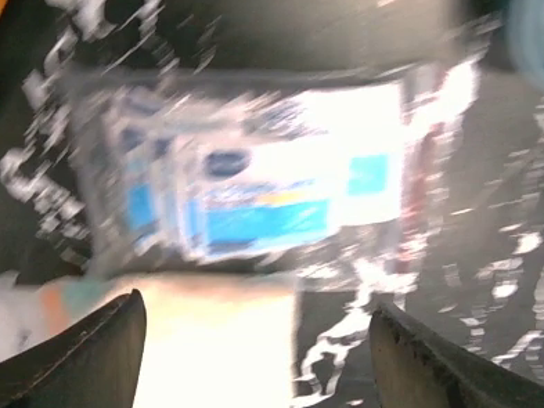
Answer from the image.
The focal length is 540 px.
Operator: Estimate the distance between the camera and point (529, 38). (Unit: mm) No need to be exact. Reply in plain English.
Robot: Measured from the camera, point (529, 38) is 150 millimeters away.
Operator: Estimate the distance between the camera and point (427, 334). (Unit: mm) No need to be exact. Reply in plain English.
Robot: Measured from the camera, point (427, 334) is 111 millimeters away.
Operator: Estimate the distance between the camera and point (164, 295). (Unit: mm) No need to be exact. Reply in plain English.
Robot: Measured from the camera, point (164, 295) is 194 millimeters away.
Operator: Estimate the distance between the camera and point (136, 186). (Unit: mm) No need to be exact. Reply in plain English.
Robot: Measured from the camera, point (136, 186) is 179 millimeters away.
